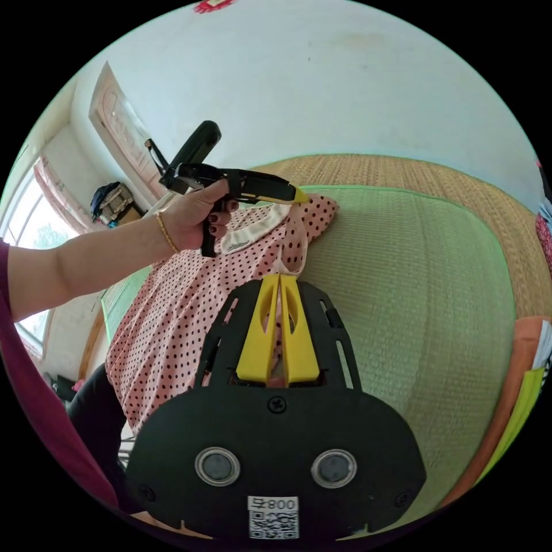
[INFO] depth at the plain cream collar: 40.0 centimeters
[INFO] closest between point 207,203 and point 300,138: point 207,203
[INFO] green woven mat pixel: 414,287
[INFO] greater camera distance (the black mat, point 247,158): black mat not visible
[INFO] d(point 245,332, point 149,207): 289.6 centimeters
